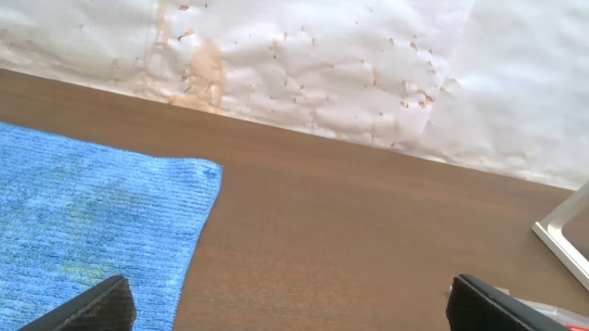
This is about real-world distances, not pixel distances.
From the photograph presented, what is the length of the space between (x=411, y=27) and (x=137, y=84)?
457mm

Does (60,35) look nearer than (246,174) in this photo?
No

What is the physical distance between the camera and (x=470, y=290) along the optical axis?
8.4cm

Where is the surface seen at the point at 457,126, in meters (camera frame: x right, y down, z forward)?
(0.288, -0.069, 0.633)

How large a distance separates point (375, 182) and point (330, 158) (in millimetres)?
80

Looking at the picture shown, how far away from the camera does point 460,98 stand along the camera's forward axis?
611mm

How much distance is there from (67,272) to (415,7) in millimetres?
563

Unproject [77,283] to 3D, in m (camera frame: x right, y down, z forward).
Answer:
(-0.168, 0.092, 0.265)

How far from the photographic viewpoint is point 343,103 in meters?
0.609

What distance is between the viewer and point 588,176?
0.686 metres

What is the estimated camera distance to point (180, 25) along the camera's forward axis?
0.548 metres

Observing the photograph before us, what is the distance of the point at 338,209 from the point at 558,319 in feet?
0.806

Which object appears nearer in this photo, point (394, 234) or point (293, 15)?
point (394, 234)

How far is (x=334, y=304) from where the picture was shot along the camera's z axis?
31.4cm

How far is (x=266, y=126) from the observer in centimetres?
61.0

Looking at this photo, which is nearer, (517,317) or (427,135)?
(517,317)

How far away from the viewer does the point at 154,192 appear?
1.248 feet
